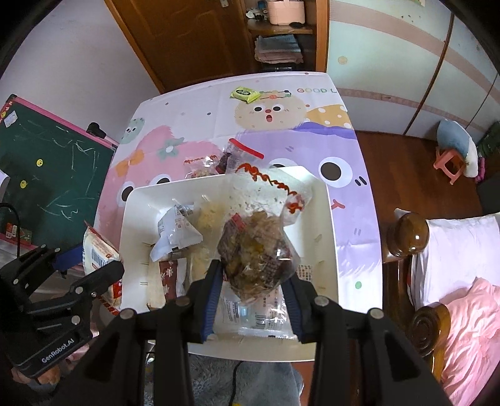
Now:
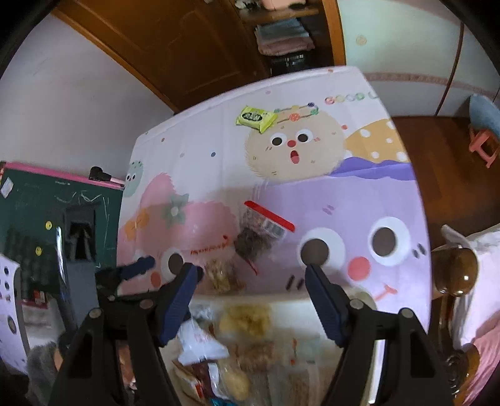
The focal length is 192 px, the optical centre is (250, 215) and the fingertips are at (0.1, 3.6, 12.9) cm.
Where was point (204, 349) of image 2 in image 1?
[180, 235]
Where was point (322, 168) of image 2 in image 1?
[287, 126]
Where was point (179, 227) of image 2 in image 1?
[171, 159]
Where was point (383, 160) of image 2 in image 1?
[333, 125]
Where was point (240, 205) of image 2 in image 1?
[225, 144]
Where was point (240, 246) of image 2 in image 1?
[220, 168]
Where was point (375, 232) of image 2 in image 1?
[323, 164]
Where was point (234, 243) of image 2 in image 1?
[217, 166]
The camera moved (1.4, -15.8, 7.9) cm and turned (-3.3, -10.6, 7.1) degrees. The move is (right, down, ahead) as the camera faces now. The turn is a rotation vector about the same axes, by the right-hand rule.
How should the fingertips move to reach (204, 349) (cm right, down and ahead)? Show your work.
Match in image 1: (180, 235)
Lens distortion: too large to triangulate
Depth ≈ 20.6 cm
Right of the camera ≈ -6.2 cm
Down from the camera ≈ 18.0 cm
Offset = (right, down, depth) − fingertips = (-6.2, 18.0, 20.6) − (0.1, 3.6, 12.9) = (-6.3, 14.4, 7.7) cm
If I closed now, would that point be between the fingertips? no
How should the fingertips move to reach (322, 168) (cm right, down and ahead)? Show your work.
Match in image 1: (287, 126)
Lens distortion: too large to triangulate
Depth ≈ 27.0 cm
Right of the camera ≈ 10.8 cm
Down from the camera ≈ -7.0 cm
Offset = (right, down, depth) − fingertips = (10.8, -7.0, 27.0) − (0.1, 3.6, 12.9) = (10.7, -10.6, 14.1) cm
If I closed now, would that point be between the fingertips? no
